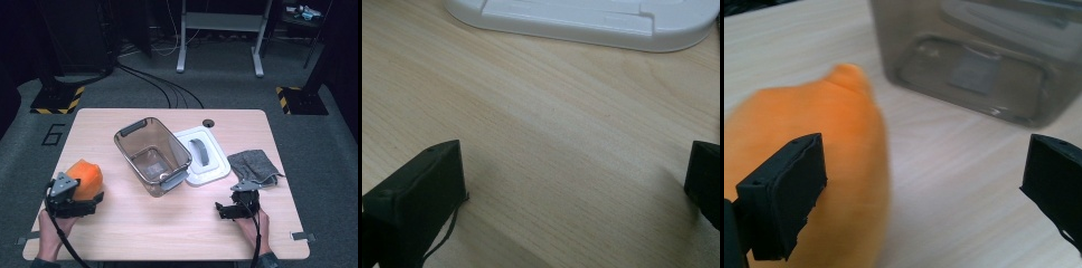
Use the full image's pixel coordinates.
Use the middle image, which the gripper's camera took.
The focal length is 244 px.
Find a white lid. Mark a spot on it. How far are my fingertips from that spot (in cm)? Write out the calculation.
Where the fingertips would meet: pixel (572, 148), depth ≈ 11.2 cm
White lid: pixel (585, 17), depth ≈ 13.2 cm
Forward = object depth − fingertip depth = 13.2 − 11.2 = 2.0 cm
Right of the fingertips ≈ 0.9 cm
Down from the fingertips ≈ -7.0 cm
Total distance = √(forward² + right² + down²) = √(2.0² + 0.9² + (-7.0)²) = 7.3 cm
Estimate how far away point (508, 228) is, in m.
0.093
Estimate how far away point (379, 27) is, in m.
0.143
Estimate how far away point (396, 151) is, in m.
0.107
